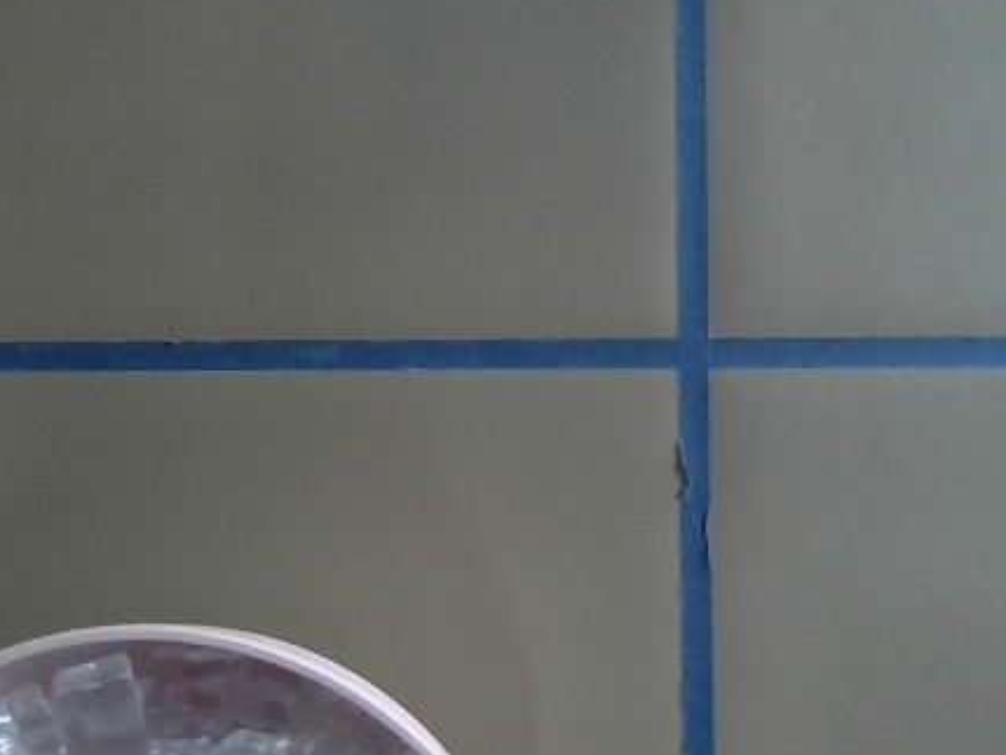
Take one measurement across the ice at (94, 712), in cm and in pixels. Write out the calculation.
True size ≈ 2.4 cm
Edge pixels: (59, 721), (141, 701)
Size in pixels = √((141 − 59)² + (721 − 701)²) = 84 px
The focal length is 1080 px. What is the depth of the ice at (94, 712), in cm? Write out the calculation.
Distance from the camera = focal length × true size / size in pixels = 1080 × 2.4 / 84 = 30.9 cm
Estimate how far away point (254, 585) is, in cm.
36.1
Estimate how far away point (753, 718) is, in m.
0.352
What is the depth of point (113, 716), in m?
0.310
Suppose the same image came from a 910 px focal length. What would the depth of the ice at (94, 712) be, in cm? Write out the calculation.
Distance from the camera = focal length × true size / size in pixels = 910 × 2.4 / 84 = 26.0 cm
